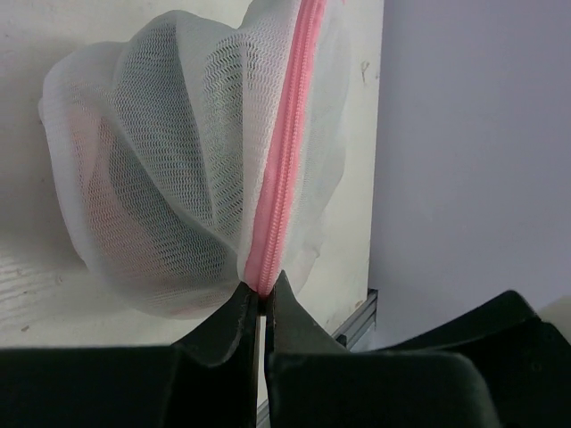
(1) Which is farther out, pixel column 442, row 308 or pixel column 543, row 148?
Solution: pixel column 442, row 308
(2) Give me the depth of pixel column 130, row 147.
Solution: 140 mm
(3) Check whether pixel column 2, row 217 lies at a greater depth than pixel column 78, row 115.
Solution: yes
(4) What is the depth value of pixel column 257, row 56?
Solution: 102 mm
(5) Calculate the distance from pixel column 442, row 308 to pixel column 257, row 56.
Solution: 732 mm
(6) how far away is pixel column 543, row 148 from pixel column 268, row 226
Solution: 676 mm
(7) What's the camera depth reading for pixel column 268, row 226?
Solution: 109 mm
